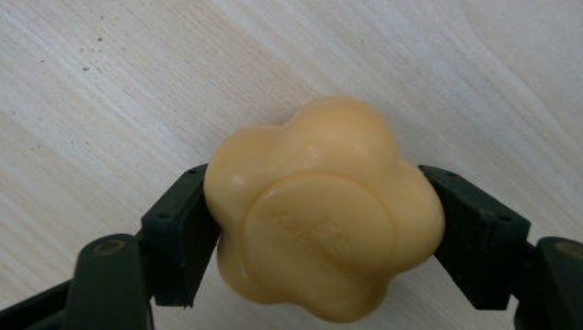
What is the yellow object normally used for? Washing hands or the body
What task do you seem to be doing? Gripping a bar of soap
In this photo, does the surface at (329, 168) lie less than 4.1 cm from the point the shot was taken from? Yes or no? no
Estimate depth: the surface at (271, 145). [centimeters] approx. 7.0 cm
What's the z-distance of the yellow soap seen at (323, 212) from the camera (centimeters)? approx. 6.5 cm
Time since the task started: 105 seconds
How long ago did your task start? 105 seconds ago
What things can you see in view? I can see a yellow flower-shaped bar of soap, two dark gripper fingers and a pale wood-grain surface.
